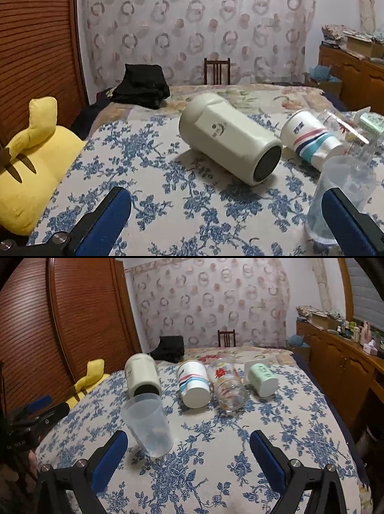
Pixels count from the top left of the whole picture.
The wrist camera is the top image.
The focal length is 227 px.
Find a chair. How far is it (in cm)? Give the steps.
Pixel: (217, 71)
Edge pixels: (203, 71), (230, 71)
Size in the image = 230 − 203 = 27 px
True size ≈ 26.7 cm
Distance = focal length × true size ÷ size in the image = 227 × 26.7 ÷ 27 = 224.5 cm
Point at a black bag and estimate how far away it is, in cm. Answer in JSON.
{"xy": [142, 86], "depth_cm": 122.5}
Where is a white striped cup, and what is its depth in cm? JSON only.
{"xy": [310, 137], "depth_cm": 32.4}
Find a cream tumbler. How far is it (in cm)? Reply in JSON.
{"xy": [230, 143], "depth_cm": 29.1}
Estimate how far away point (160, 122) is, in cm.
48.6
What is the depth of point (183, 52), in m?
2.06
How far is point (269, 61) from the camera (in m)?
2.18
